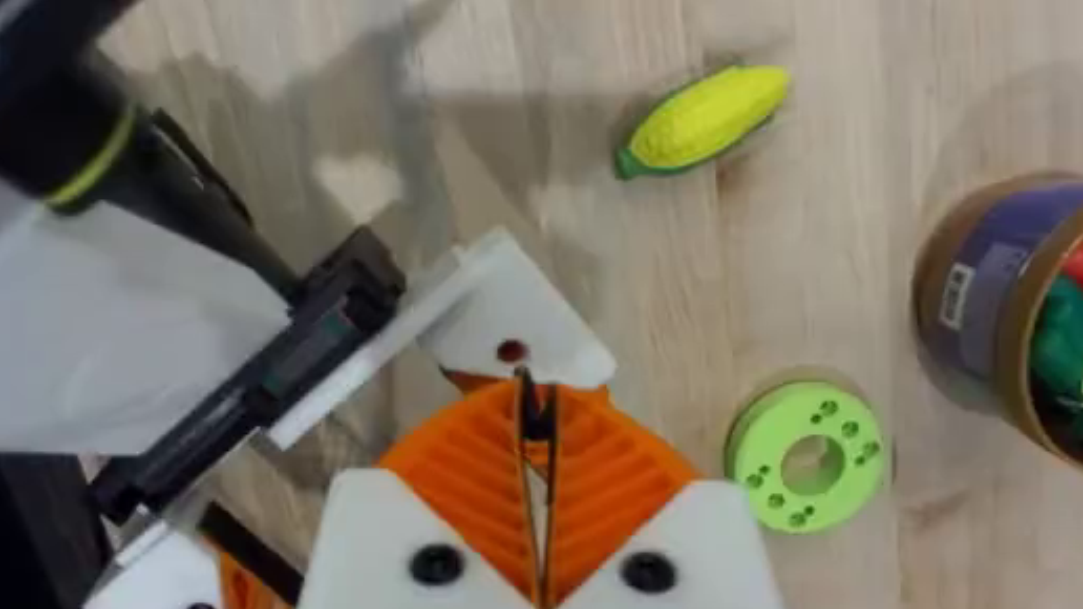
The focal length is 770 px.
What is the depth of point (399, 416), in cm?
41.9
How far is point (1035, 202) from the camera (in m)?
0.362
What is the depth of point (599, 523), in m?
0.156
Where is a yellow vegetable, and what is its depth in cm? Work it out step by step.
Pixel: (727, 103)
Edges: (617, 162), (788, 77)
Size in pixels = sqrt((788 - 617)**2 + (162 - 77)**2) = 191 px
Physical size ~ 9.0 cm
Depth = focal length * physical size / size in pixels = 770 * 9.0 / 191 = 36.3 cm
